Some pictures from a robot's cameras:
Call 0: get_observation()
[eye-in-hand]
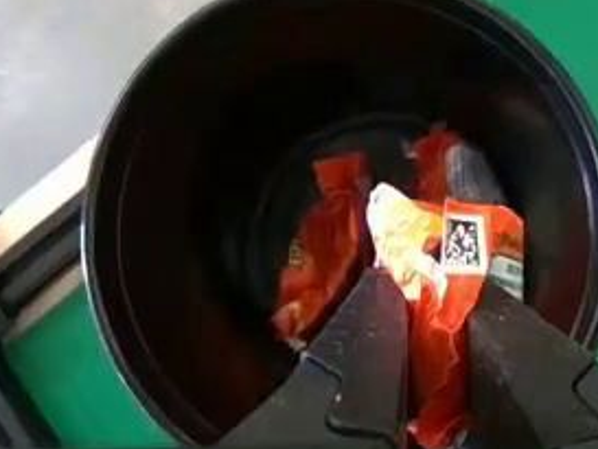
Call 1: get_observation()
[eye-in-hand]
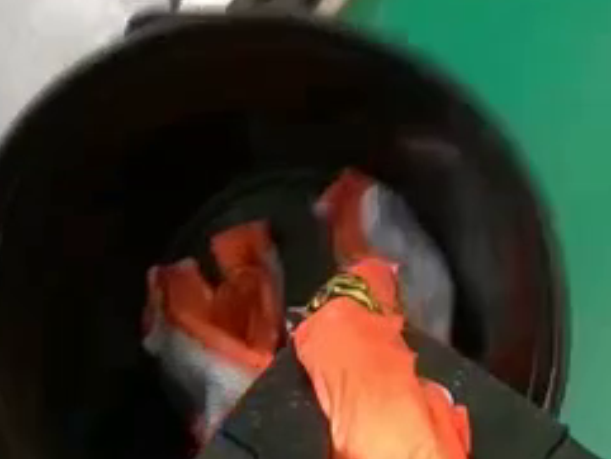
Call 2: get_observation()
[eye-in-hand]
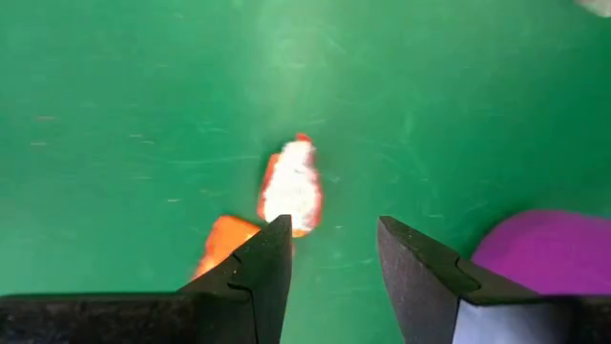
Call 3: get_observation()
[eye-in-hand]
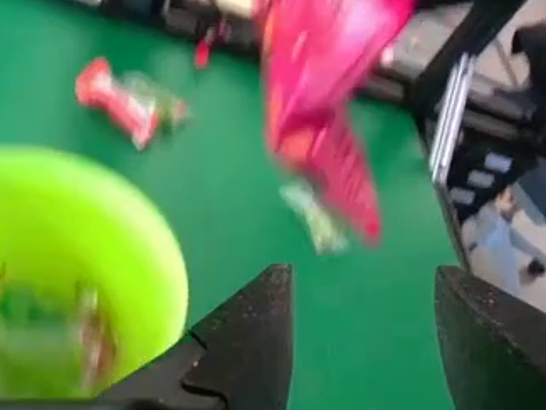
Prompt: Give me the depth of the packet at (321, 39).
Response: 4.4 inches.

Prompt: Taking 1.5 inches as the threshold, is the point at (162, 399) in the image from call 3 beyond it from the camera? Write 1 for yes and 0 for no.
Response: 1

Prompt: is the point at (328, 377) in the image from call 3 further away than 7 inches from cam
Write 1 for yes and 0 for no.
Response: 1

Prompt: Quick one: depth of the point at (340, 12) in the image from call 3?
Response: 4.4 inches.

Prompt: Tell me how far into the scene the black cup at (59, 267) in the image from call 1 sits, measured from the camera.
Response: 9.3 inches.

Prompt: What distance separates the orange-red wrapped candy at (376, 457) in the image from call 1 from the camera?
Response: 2.9 inches.

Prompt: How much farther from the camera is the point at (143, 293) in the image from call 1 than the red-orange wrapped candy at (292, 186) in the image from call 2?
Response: 4.1 inches.

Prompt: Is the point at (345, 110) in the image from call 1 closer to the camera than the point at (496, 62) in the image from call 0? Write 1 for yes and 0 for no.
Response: 0

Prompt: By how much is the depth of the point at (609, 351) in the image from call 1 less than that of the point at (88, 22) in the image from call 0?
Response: 37.9 inches.

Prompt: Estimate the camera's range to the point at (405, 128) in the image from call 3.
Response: 26.4 inches.

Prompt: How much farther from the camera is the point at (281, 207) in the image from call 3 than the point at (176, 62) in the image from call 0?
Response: 11.6 inches.

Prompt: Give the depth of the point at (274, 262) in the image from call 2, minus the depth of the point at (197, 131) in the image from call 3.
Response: -17.5 inches.

